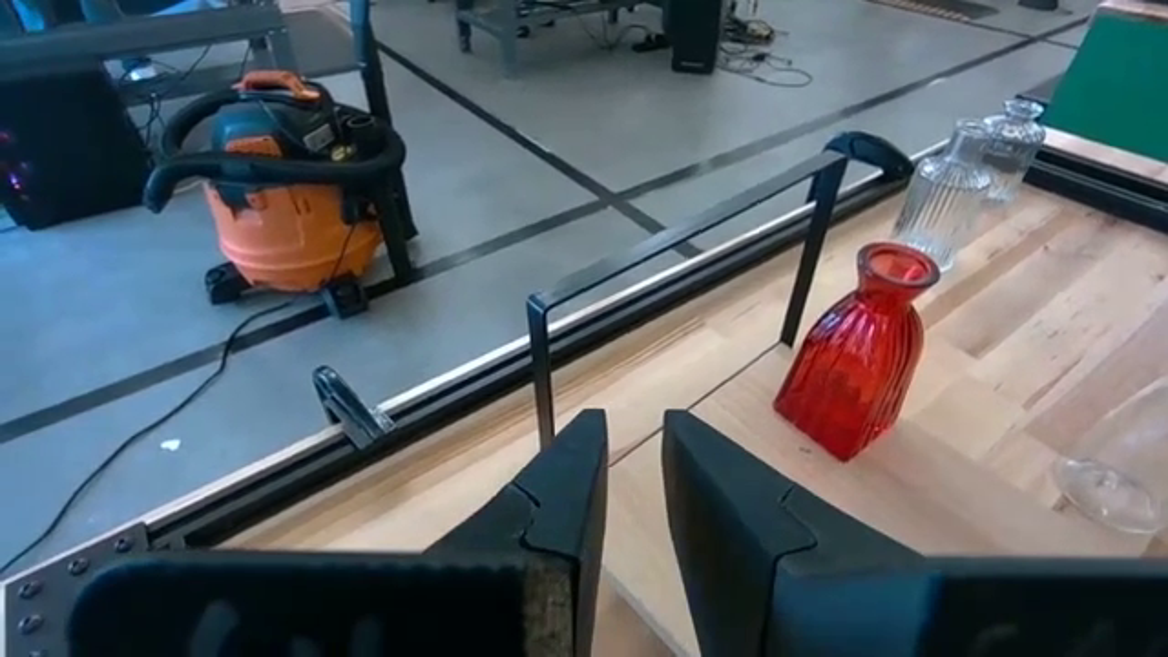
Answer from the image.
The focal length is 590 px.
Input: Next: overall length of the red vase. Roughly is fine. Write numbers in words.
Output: Twelve centimetres
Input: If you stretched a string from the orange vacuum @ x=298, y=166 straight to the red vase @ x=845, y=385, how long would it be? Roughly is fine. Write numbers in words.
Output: One hundred fifty-seven centimetres
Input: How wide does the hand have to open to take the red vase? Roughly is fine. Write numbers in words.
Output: Six centimetres
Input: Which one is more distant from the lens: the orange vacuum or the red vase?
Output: The orange vacuum
